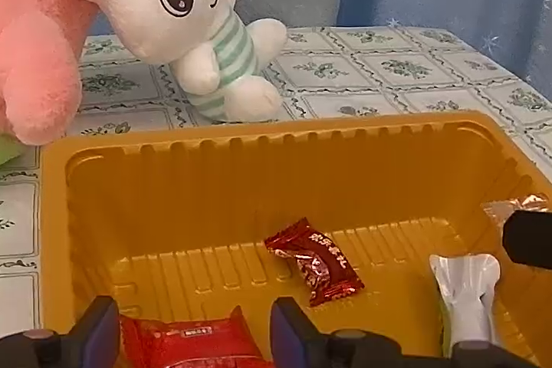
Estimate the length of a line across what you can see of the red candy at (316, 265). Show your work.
True span ≈ 4.9 cm
Opposite edges: (287, 227), (340, 297)
Span in the image = √((340 − 287)² + (297 − 227)²) = 88 px
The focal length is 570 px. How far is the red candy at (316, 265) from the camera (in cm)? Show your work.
Distance = focal length × true span ÷ span in the image = 570 × 4.9 ÷ 88 = 31.7 cm
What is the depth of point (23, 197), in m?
0.355
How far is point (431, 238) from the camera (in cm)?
33.6
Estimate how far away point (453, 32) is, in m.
0.707
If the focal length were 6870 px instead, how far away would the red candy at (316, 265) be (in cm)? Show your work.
Distance = focal length × true span ÷ span in the image = 6870 × 4.9 ÷ 88 = 382.5 cm
